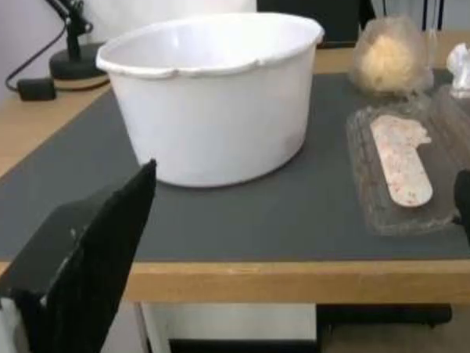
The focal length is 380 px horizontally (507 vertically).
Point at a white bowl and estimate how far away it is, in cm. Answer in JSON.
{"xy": [213, 89], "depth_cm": 30.6}
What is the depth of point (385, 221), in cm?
30.4
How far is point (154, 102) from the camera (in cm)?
31.8
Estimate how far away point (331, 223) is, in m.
0.307
